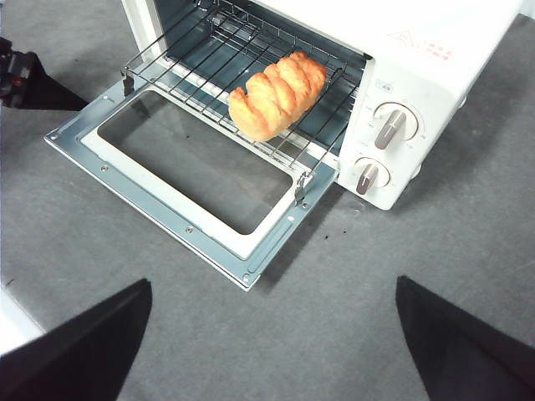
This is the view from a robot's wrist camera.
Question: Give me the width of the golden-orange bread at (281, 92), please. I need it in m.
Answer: about 0.056 meters

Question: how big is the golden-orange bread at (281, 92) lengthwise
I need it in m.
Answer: about 0.108 meters

